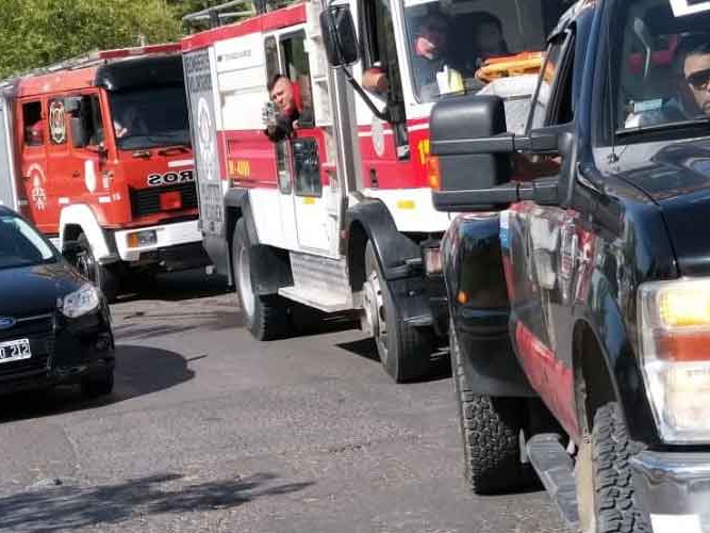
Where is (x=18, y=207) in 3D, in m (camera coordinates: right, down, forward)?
(-4.51, -0.79, 22.43)

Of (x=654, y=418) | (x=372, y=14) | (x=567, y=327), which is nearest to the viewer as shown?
(x=654, y=418)

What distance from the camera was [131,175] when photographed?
62.7ft

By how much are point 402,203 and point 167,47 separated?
375 inches

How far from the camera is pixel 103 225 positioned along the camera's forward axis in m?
19.6

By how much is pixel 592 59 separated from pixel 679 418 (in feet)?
5.52

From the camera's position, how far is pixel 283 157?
13.6 metres

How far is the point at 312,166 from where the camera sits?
12850mm

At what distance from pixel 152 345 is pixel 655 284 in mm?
11682

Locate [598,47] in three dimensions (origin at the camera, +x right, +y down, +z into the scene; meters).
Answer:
(0.78, -0.70, 5.34)

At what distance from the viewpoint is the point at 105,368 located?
1182 centimetres

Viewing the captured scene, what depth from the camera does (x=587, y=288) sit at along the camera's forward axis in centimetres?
466

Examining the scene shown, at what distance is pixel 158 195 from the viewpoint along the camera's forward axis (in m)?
19.3

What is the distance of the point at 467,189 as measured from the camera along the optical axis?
5.17 metres

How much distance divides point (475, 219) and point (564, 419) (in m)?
1.67

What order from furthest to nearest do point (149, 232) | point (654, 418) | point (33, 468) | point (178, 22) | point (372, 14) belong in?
point (178, 22)
point (149, 232)
point (372, 14)
point (33, 468)
point (654, 418)

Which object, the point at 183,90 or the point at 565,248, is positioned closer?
the point at 565,248

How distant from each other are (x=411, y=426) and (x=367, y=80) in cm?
261

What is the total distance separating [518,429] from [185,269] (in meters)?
12.8

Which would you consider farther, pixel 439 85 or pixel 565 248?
pixel 439 85

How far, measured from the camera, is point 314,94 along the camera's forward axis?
12.5 m

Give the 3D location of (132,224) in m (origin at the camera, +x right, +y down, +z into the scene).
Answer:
(-2.56, -0.48, 19.20)

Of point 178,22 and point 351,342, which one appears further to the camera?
point 178,22
